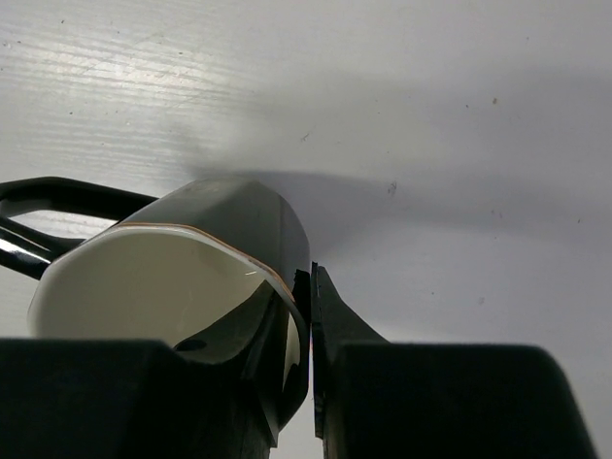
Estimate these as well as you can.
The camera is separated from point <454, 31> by 18.1 centimeters.
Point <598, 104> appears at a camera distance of 18.8 centimeters.
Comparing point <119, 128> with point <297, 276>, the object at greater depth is point <119, 128>.
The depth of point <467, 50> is 18.3 centimeters.
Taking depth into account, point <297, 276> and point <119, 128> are 14.0 centimeters apart.
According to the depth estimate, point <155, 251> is 14.7 centimeters from the camera.
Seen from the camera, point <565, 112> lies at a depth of 19.0 centimeters.
